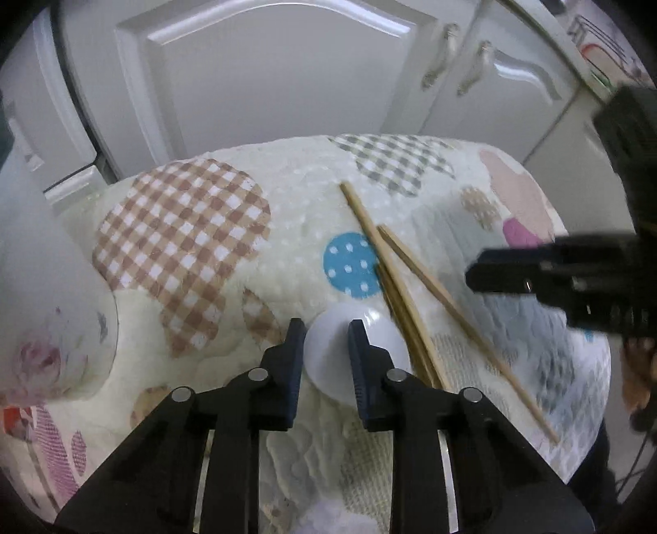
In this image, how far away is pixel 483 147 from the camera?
0.807ft

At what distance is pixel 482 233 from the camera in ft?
0.590

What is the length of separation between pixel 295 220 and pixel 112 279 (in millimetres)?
128

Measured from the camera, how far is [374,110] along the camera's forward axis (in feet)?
0.934

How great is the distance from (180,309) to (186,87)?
0.707 feet

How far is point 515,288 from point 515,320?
0.227ft

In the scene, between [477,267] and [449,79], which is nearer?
[477,267]

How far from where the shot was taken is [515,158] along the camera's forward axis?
480 mm

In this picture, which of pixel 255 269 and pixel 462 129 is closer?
pixel 255 269

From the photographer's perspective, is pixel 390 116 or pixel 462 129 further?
pixel 462 129

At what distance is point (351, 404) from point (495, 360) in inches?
4.08

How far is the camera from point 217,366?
0.112 m

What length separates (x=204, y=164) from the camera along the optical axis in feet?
0.533

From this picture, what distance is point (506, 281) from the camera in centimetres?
10.9

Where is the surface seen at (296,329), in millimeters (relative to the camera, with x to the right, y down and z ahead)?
(-13, 27, 110)

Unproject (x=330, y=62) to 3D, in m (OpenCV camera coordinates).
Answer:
(0.006, -0.219, 0.203)

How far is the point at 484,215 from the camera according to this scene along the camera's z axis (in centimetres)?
19.0

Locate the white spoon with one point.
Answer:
[345, 363]
